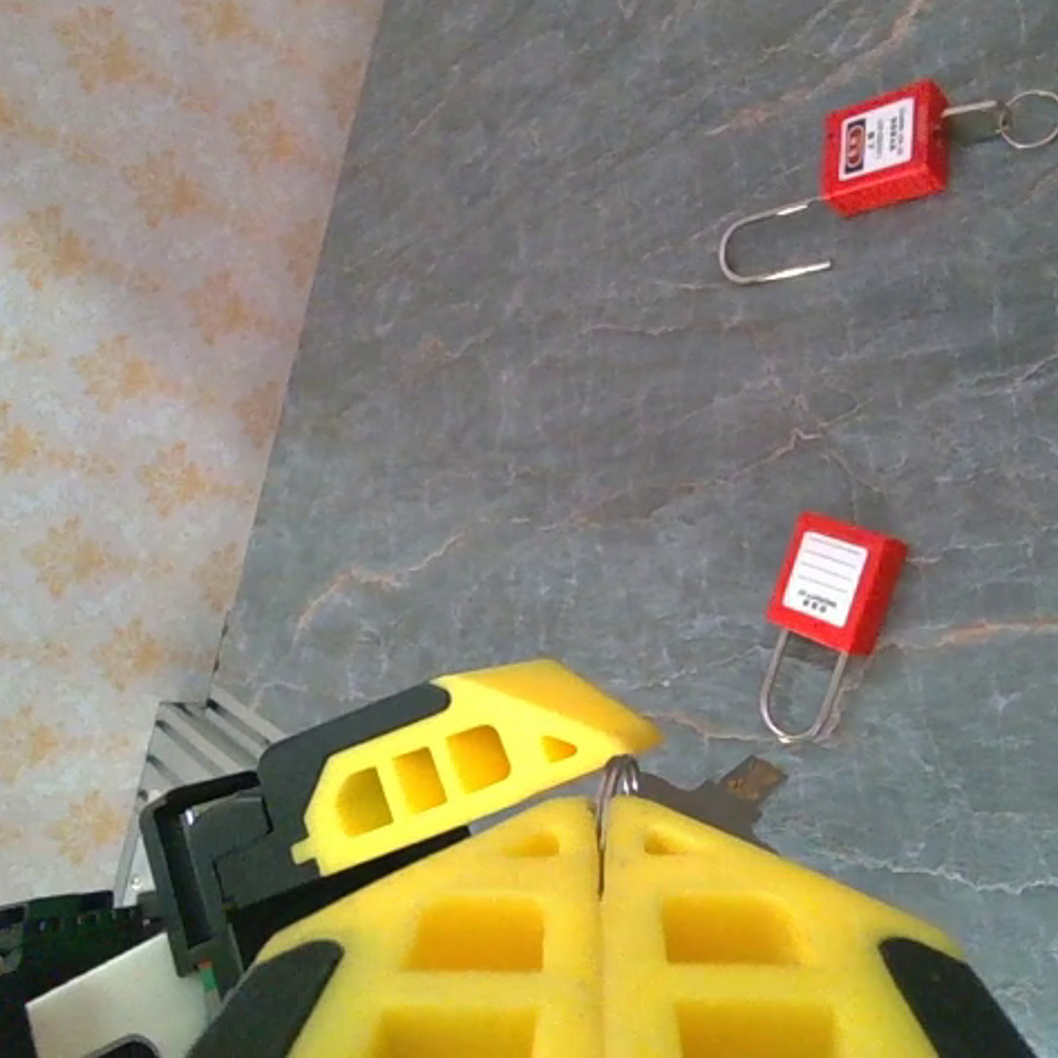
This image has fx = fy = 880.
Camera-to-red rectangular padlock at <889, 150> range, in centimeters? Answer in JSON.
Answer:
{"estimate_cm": 33.8}
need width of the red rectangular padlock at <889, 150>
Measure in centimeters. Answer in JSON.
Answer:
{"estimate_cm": 4.6}
